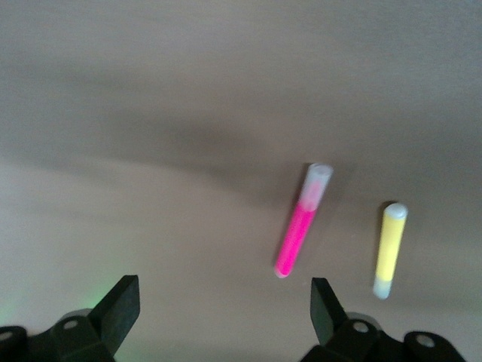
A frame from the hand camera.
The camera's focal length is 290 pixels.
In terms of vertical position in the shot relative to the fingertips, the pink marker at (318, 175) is further up.
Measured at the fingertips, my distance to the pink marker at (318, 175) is 10 cm.
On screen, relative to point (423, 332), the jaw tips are higher.
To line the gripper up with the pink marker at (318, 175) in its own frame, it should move 6 cm to the right and 6 cm up.
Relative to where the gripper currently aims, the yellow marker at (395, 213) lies 13 cm to the right and 3 cm up.
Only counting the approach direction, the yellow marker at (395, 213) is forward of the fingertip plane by 6 cm.
